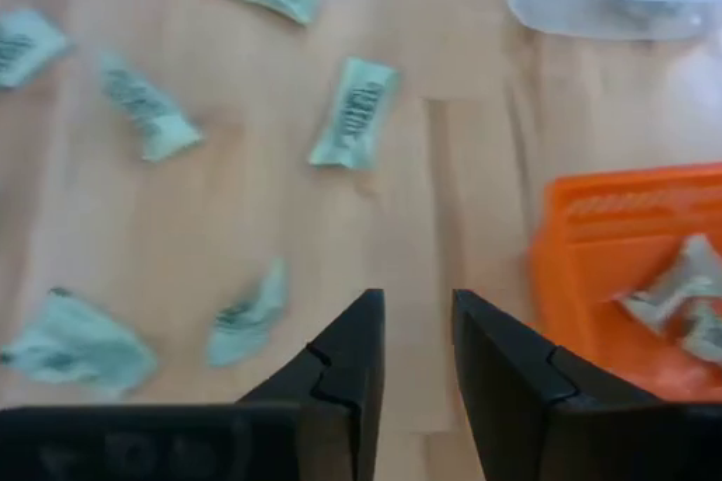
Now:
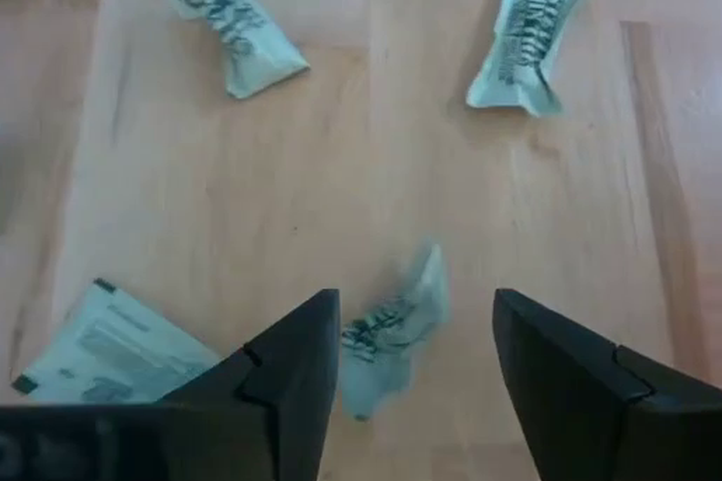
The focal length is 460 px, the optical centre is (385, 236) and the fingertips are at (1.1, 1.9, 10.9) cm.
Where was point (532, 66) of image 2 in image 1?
[353, 135]
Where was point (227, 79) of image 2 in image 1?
[143, 150]
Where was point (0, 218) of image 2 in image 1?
out of view
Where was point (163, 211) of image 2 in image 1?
[100, 241]
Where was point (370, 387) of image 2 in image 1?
[228, 349]
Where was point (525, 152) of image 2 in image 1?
[351, 194]
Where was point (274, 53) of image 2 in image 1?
[176, 132]
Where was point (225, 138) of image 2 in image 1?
[142, 189]
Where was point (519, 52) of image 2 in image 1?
[344, 125]
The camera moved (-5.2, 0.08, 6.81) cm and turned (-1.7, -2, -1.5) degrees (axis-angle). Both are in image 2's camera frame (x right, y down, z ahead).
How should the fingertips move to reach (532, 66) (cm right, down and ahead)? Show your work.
Same point in image 1: (353, 135)
Lens distortion: small
With the camera's turn undone = (353, 135) rotated by (1.7, 2, 1.5) degrees = (372, 120)
Disparity in x = 372 − 532 = -160 px
Pixels from centre = 372 − 385 = -13 px
Depth = (focal length × move right − pixels from centre × move ahead) / disparity = (460 × (-5.2) − (-13) × 6.81) / (-160) = (-2392 − (-88.53)) / (-160) = -2303.47 / (-160) = 14.4 cm
Right of the camera = (x − centre x) × depth / focal length = (532 − 385) × 14.4 / 460 = 4.6 cm
Down from the camera = (y − centre y) × depth / focal length = (66 − 236) × 14.4 / 460 = -5.3 cm
From the fingertips = (right, down, depth) − fingertips = (4.6, -5.3, 14.4) − (1.1, 1.9, 10.9) = (3.5, -7.2, 3.5) cm
Would closing now pinch that exact spot? no
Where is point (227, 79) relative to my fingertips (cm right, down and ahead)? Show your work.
Same point in image 1: (143, 150)
Lens distortion: small
With the camera's turn undone = (143, 150) rotated by (1.7, 2, 1.5) degrees = (164, 131)
Disparity in x = 164 − 227 = -63 px
Pixels from centre = 164 − 385 = -221 px
Depth = (focal length × move right − pixels from centre × move ahead) / disparity = (460 × (-5.2) − (-221) × 6.81) / (-63) = (-2392 − (-1505.01)) / (-63) = -886.99 / (-63) = 14.1 cm
Right of the camera = (x − centre x) × depth / focal length = (227 − 385) × 14.1 / 460 = -4.8 cm
Down from the camera = (y − centre y) × depth / focal length = (79 − 236) × 14.1 / 460 = -4.8 cm
From the fingertips = (right, down, depth) − fingertips = (-4.8, -4.8, 14.1) − (1.1, 1.9, 10.9) = (-5.9, -6.7, 3.2) cm
Would closing now pinch that exact spot? no
